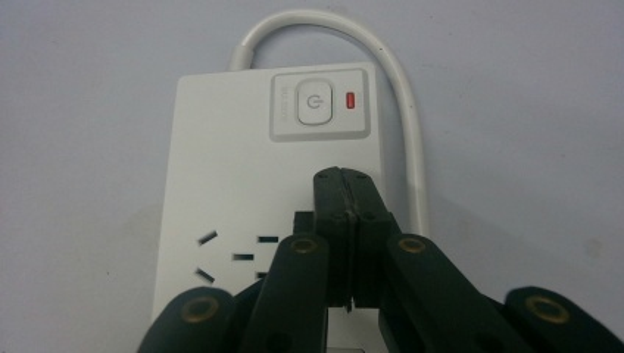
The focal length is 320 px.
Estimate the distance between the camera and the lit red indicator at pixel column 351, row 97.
approximately 12.3 cm
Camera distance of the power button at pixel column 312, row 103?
approximately 12.4 cm
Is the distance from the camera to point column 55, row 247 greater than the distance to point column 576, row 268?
yes
